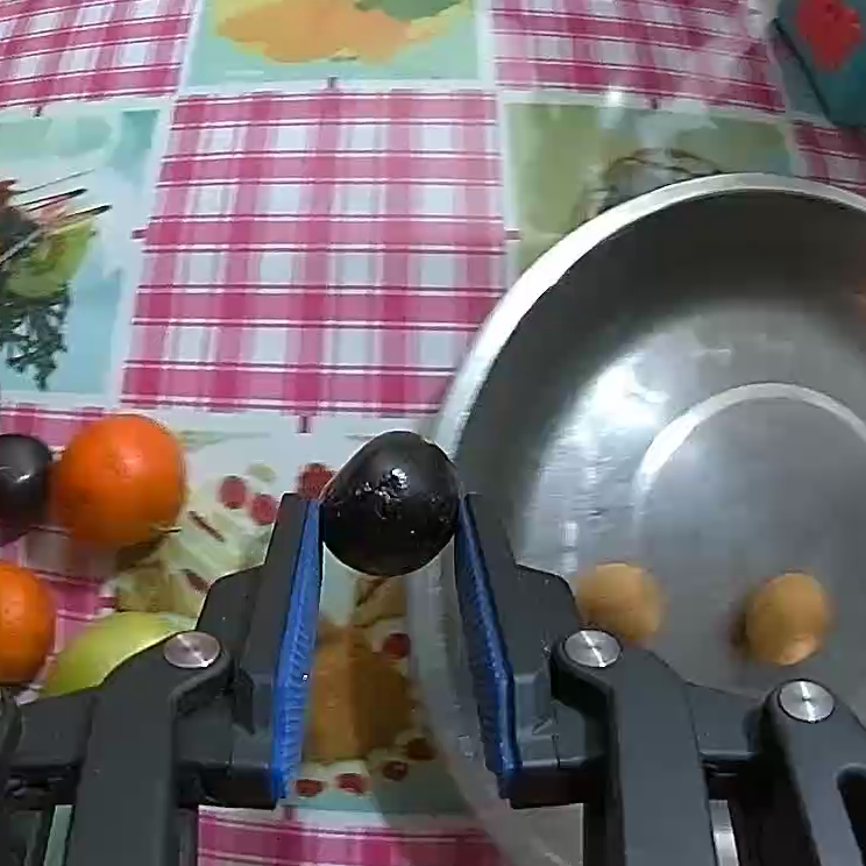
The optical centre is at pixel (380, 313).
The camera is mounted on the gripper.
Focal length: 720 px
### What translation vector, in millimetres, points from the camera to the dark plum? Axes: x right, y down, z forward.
(2, 28, 113)

